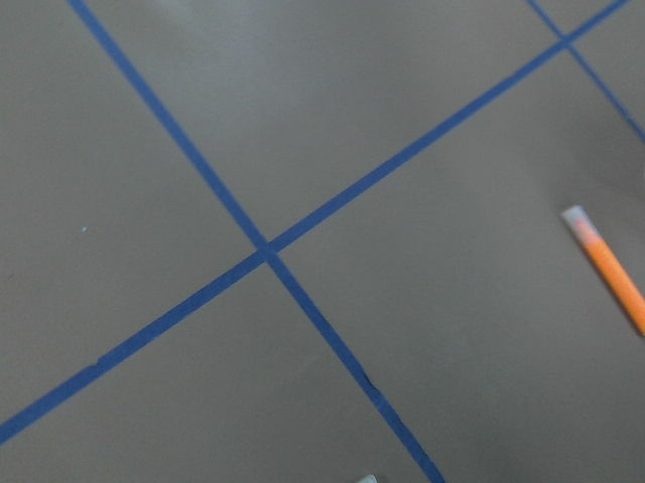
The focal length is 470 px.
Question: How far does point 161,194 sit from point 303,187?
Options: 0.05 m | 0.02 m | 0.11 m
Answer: 0.11 m

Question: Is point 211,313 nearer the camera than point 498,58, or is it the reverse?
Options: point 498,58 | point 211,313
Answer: point 211,313

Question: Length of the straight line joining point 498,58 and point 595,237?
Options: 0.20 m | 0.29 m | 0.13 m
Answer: 0.20 m

